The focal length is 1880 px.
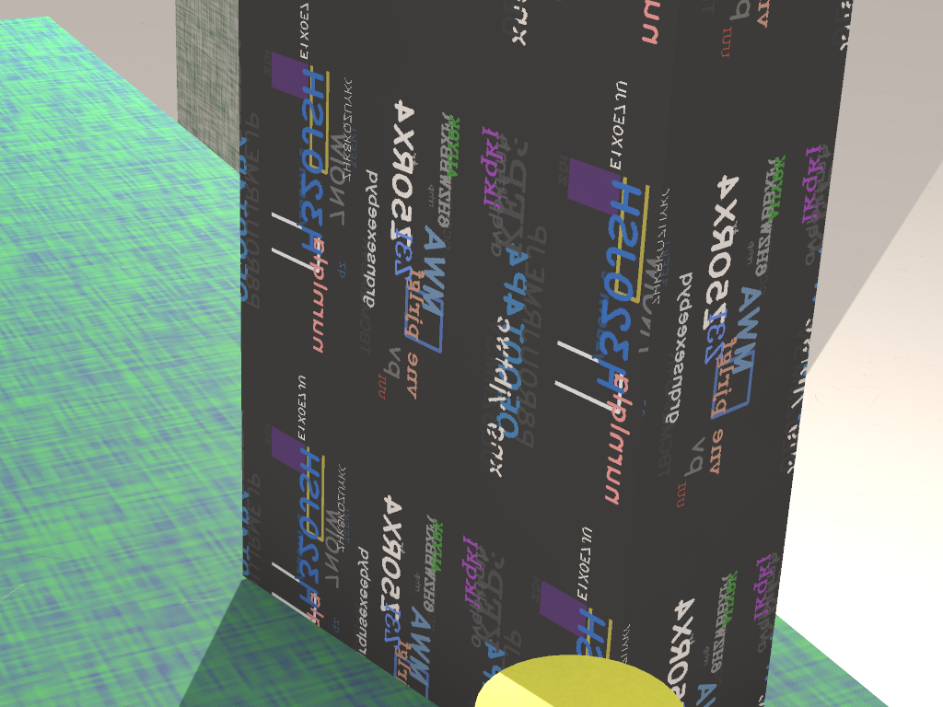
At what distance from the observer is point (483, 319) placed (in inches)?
17.73

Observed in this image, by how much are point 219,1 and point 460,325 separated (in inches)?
52.83

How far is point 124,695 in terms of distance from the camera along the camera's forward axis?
50.4 cm

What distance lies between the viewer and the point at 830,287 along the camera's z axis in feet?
9.884

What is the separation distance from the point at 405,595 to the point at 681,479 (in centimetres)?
10.0

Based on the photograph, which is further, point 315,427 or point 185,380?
point 185,380

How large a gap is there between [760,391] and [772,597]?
6.5cm

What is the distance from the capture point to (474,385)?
1.505 ft

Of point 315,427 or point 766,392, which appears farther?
point 315,427

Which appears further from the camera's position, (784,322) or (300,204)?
(300,204)

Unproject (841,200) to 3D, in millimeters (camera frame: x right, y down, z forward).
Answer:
(673, -279, 3414)

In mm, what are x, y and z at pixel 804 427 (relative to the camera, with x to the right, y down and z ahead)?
(450, 100, 2535)

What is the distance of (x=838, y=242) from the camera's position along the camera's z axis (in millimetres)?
3208

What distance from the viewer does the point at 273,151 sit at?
1.628ft

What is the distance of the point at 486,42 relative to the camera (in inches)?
16.74

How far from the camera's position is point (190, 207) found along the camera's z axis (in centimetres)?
85.8

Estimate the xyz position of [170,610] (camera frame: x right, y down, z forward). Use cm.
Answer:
(-8.7, 7.5, 54.3)

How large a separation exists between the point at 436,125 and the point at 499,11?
3.7cm

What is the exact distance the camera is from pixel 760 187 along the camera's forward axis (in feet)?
1.380

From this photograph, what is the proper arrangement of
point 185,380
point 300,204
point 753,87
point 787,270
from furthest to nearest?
point 185,380
point 300,204
point 787,270
point 753,87

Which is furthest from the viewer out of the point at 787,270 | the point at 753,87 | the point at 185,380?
the point at 185,380

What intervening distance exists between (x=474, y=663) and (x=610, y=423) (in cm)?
9.4

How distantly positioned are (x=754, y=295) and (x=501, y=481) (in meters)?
0.078
